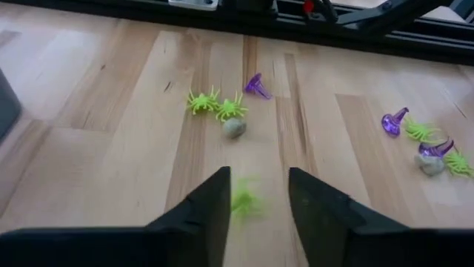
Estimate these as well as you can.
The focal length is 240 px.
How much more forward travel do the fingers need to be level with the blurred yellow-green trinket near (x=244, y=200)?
2.7 centimeters.
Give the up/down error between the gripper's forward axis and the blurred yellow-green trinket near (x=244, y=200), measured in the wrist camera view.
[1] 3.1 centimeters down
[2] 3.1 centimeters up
[1] 3.1 centimeters down
